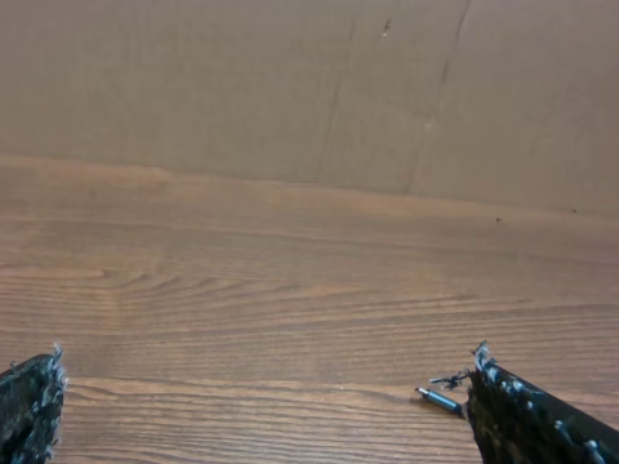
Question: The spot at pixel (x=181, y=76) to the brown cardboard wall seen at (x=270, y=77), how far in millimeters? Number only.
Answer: 118

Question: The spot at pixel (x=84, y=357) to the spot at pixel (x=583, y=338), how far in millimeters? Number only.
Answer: 451

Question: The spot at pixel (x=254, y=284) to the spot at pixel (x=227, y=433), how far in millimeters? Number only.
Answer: 159

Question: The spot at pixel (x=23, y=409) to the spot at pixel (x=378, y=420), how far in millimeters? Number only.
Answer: 261

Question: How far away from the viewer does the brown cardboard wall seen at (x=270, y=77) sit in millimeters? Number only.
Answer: 559

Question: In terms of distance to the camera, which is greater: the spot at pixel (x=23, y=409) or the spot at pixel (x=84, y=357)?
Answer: spot at pixel (x=84, y=357)

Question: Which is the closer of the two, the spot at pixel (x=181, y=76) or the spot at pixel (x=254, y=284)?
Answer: spot at pixel (x=254, y=284)

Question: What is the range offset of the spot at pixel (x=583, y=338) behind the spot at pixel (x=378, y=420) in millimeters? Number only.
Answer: 135

